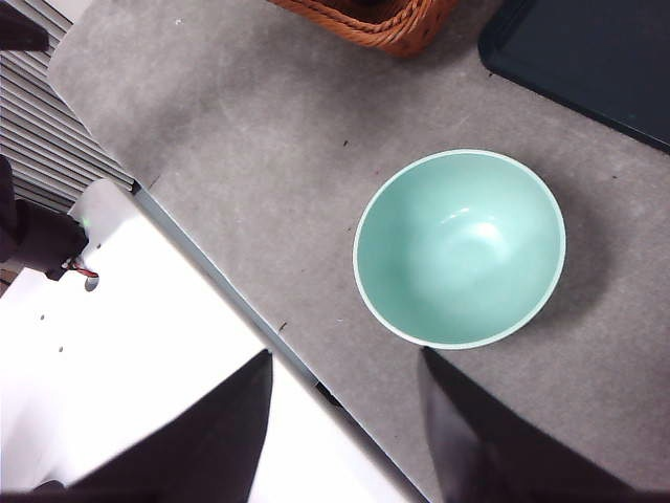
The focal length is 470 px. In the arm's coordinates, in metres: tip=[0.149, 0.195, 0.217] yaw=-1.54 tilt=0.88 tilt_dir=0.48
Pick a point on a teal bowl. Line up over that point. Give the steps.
Teal bowl: pixel (459, 243)
Going straight down, the gripper lands at: (491, 412)
Error right in the picture ≈ -0.008 m
Error up in the picture ≈ 0.108 m
Picture right, in the arm's axes = (cos(yaw), sin(yaw)) = (cos(-1.54), sin(-1.54)) = (0.031, -1.000)
Picture up, in the arm's axes = (-sin(yaw), cos(yaw)) = (1.000, 0.031)
Move = error right · picture right + error up · picture up = -0.008 · (0.031, -1.000) + 0.108 · (1.000, 0.031) = (0.108, 0.011) m
New position = tip + move = (0.149, 0.195) + (0.108, 0.011) = (0.257, 0.206) m
Length of the move = √(0.108² + 0.011²) = 0.109 m
Already lined up (within 0.02 m)? 0.109 ≥ 0.02, so no
